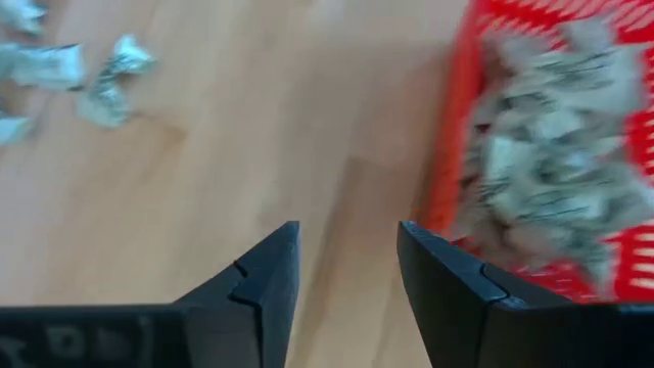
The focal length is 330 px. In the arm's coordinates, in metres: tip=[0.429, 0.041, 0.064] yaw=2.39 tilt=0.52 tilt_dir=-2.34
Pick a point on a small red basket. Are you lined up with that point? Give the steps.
Small red basket: pixel (532, 16)
Going straight down, the gripper lands at: (344, 238)
Offset right in the picture ≈ 0.096 m
Offset up in the picture ≈ 0.112 m
Picture right, in the arm's axes = (cos(yaw), sin(yaw)) = (cos(2.39), sin(2.39)) = (-0.731, 0.683)
Picture up, in the arm's axes = (-sin(yaw), cos(yaw)) = (-0.683, -0.731)
Move = offset right × picture right + offset up × picture up = 0.096 × (-0.731, 0.683) + 0.112 × (-0.683, -0.731) = (-0.147, -0.016) m
New position = tip + move = (0.429, 0.041) + (-0.147, -0.016) = (0.282, 0.025) m
Distance to move = √((-0.147)² + (-0.016)²) = 0.148 m
Lined up (within 0.02 m)? 0.148 ≥ 0.02, so no
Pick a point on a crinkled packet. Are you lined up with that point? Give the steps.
Crinkled packet: pixel (103, 106)
Going straight down, the gripper lands at: (344, 238)
Offset right in the picture ≈ -0.126 m
Offset up in the picture ≈ 0.068 m
Picture right, in the arm's axes = (cos(yaw), sin(yaw)) = (cos(2.39), sin(2.39)) = (-0.731, 0.683)
Picture up, in the arm's axes = (-sin(yaw), cos(yaw)) = (-0.683, -0.731)
Move = offset right × picture right + offset up × picture up = -0.126 × (-0.731, 0.683) + 0.068 × (-0.683, -0.731) = (0.046, -0.136) m
New position = tip + move = (0.429, 0.041) + (0.046, -0.136) = (0.475, -0.095) m
Distance to move = √(0.046² + (-0.136)²) = 0.144 m
Lined up (within 0.02 m)? 0.144 ≥ 0.02, so no
